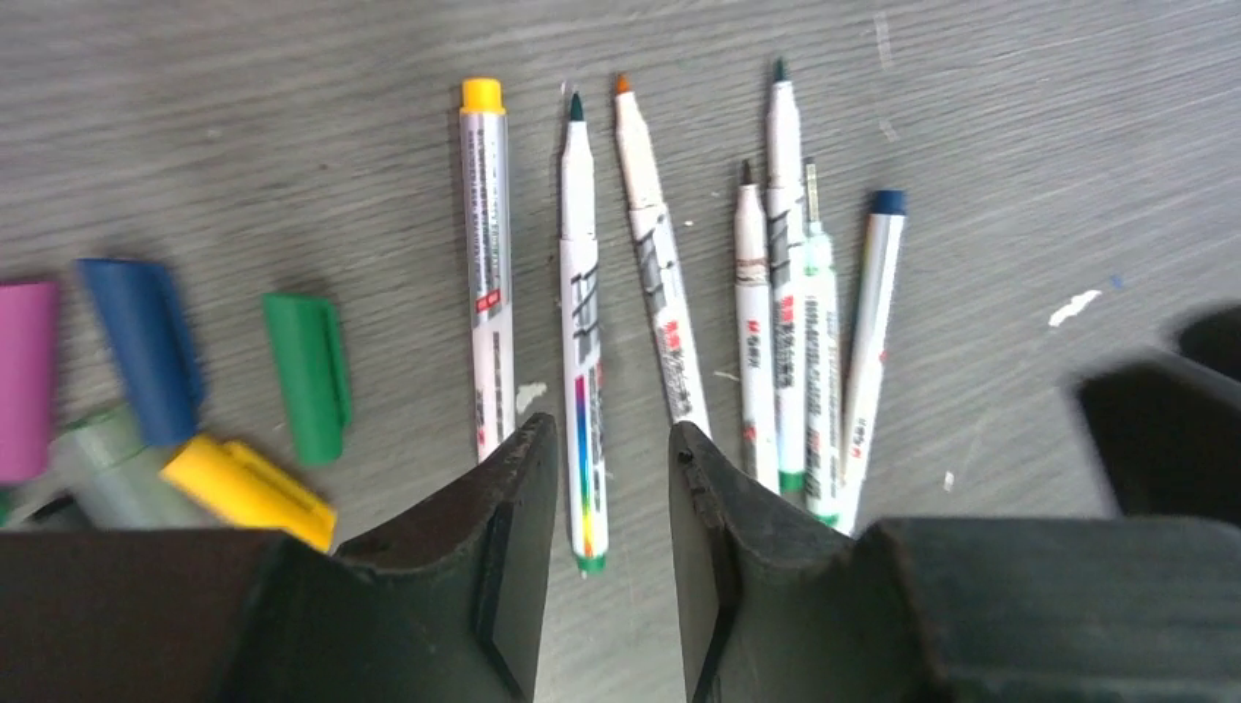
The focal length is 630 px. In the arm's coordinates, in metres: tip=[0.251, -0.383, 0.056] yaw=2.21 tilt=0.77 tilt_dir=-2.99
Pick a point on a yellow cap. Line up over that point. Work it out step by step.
Yellow cap: pixel (226, 476)
Spot straight below the gripper: (566, 398)
Gap right in the image ≈ -0.083 m
Gap up in the image ≈ -0.009 m
Image right, in the arm's axes = (cos(yaw), sin(yaw)) = (cos(2.21), sin(2.21)) = (-0.597, 0.803)
Image up, in the arm's axes = (-sin(yaw), cos(yaw)) = (-0.803, -0.597)
Move = gap right * image right + gap up * image up = -0.083 * (-0.597, 0.803) + (-0.009) * (-0.803, -0.597) = (0.057, -0.061) m
Target = tip + move = (0.251, -0.383) + (0.057, -0.061) = (0.308, -0.444) m
Distance to move = sqrt(0.057^2 + (-0.061)^2) = 0.083 m
Lined up already (within 0.02 m)? 0.083 >= 0.02, so no
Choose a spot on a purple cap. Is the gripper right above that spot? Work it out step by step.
Purple cap: pixel (28, 299)
Spot straight below the gripper: (566, 398)
Gap right in the image ≈ -0.111 m
Gap up in the image ≈ 0.033 m
Image right, in the arm's axes = (cos(yaw), sin(yaw)) = (cos(2.21), sin(2.21)) = (-0.597, 0.803)
Image up, in the arm's axes = (-sin(yaw), cos(yaw)) = (-0.803, -0.597)
Move = gap right * image right + gap up * image up = -0.111 * (-0.597, 0.803) + 0.033 * (-0.803, -0.597) = (0.040, -0.109) m
Target = tip + move = (0.251, -0.383) + (0.040, -0.109) = (0.291, -0.492) m
Distance to move = sqrt(0.040^2 + (-0.109)^2) = 0.116 m
Lined up (within 0.02 m)? 0.116 >= 0.02, so no
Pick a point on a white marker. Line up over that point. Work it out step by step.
White marker: pixel (649, 208)
Spot straight below the gripper: (566, 398)
Gap right in the image ≈ 0.022 m
Gap up in the image ≈ 0.051 m
Image right, in the arm's axes = (cos(yaw), sin(yaw)) = (cos(2.21), sin(2.21)) = (-0.597, 0.803)
Image up, in the arm's axes = (-sin(yaw), cos(yaw)) = (-0.803, -0.597)
Move = gap right * image right + gap up * image up = 0.022 * (-0.597, 0.803) + 0.051 * (-0.803, -0.597) = (-0.054, -0.013) m
Target = tip + move = (0.251, -0.383) + (-0.054, -0.013) = (0.197, -0.396) m
Distance to move = sqrt((-0.054)^2 + (-0.013)^2) = 0.056 m
Lined up already (within 0.02 m)? 0.056 >= 0.02, so no
